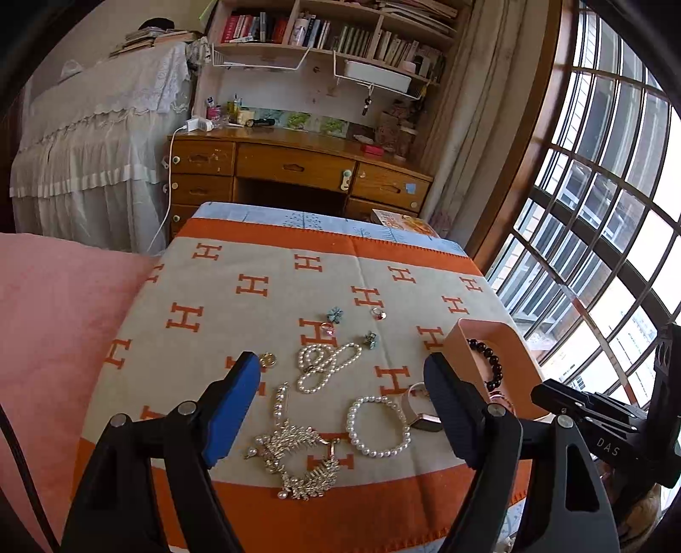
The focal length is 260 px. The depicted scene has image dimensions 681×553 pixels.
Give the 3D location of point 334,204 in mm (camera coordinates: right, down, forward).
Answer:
(-19, -377, 1140)

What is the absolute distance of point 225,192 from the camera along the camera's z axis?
3.316ft

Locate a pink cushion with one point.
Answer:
(55,323)

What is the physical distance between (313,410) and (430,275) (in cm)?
36.3

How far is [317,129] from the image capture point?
1321mm

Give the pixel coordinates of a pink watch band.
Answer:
(419, 409)

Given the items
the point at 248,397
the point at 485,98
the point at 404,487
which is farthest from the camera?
the point at 485,98

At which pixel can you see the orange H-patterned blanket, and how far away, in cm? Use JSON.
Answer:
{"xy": [255, 306], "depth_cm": 33.6}

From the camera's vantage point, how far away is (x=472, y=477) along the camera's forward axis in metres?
0.208

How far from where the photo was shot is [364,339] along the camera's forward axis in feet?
1.110

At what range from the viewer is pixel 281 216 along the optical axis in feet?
1.805

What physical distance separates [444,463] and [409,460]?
0.043 meters

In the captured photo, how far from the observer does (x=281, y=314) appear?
1.107ft

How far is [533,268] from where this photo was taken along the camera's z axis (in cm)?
78.1

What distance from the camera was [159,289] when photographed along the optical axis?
0.310 metres

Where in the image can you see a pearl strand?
(325,366)

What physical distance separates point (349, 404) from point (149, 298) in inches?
11.70

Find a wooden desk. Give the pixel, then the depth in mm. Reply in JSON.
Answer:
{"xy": [298, 166], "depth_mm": 975}

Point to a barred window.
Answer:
[604, 213]

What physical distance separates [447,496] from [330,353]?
8.61 inches

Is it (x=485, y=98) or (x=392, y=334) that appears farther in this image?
(x=485, y=98)

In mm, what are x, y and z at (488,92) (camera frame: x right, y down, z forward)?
(613, -806, 712)

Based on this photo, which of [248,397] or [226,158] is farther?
[226,158]
